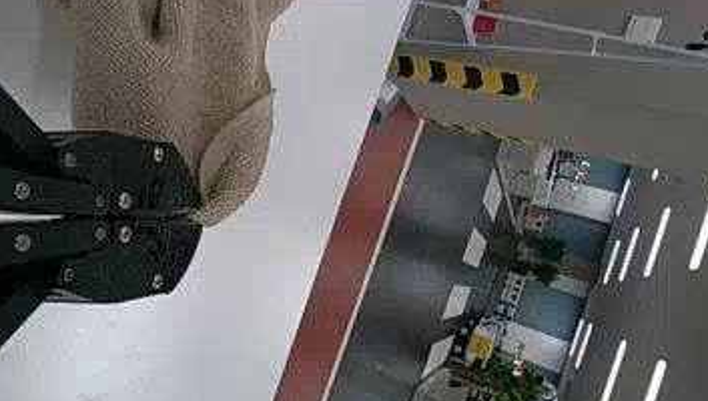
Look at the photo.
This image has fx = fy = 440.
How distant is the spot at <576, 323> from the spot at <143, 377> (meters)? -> 15.35
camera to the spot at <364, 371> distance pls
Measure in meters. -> 3.81
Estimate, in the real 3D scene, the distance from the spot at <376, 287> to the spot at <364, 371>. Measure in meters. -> 0.90
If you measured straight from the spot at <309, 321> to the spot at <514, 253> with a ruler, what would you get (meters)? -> 13.02
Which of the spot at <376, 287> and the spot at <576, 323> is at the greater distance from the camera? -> spot at <576, 323>
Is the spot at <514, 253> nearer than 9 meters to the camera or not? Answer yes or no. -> No.
